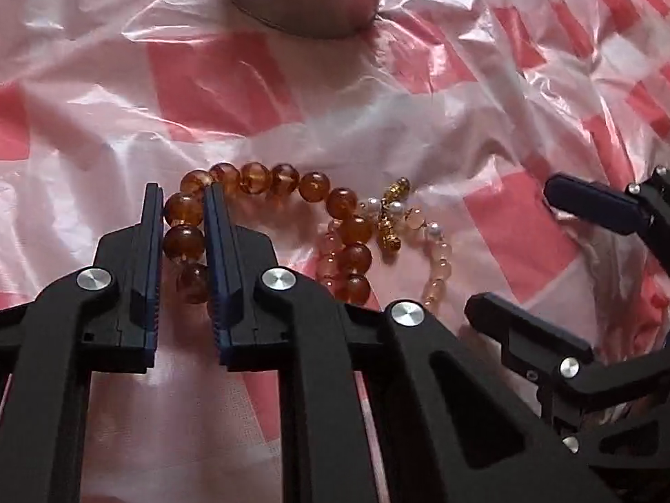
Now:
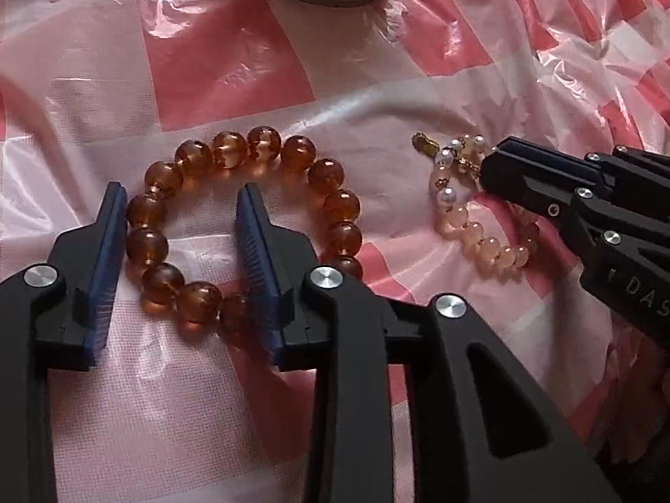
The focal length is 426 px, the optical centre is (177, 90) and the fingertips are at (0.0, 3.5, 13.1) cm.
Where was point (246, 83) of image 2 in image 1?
[246, 113]
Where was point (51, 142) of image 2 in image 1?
[74, 167]
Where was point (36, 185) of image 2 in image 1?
[63, 205]
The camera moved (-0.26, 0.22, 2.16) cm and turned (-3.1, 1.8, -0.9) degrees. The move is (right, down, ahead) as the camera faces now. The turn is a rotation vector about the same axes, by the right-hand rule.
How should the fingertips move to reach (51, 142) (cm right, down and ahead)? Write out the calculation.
Same point in image 1: (74, 167)
Lens distortion: too large to triangulate
Estimated depth ~ 12.7 cm
Right of the camera ~ -3.9 cm
Down from the camera ~ 1.6 cm
From the fingertips = (right, down, depth) - fingertips = (-3.9, 1.6, 12.7) - (0.0, 3.5, 13.1) = (-3.9, -1.9, -0.4) cm
Between the fingers? no
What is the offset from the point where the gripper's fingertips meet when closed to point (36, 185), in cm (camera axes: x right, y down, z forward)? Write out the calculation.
Same point in image 1: (63, 205)
Lens distortion: too large to triangulate
Estimated depth ~ 11.5 cm
Right of the camera ~ -4.0 cm
Down from the camera ~ 2.7 cm
From the fingertips = (right, down, depth) - fingertips = (-4.0, 2.7, 11.5) - (0.0, 3.5, 13.1) = (-4.0, -0.8, -1.6) cm
Between the fingers? maybe
